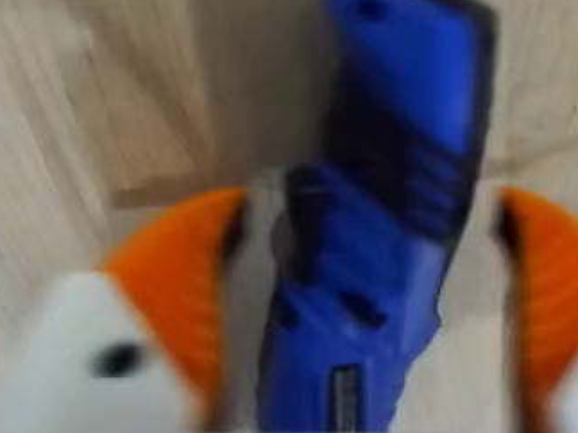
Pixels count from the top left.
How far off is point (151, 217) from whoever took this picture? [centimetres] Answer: ~21 centimetres
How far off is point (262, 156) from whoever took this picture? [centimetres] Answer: ~20 centimetres
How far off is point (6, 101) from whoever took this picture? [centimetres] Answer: ~19 centimetres
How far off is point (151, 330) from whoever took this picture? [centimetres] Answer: ~15 centimetres
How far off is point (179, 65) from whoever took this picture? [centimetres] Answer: ~18 centimetres
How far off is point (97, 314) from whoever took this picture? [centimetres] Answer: ~15 centimetres
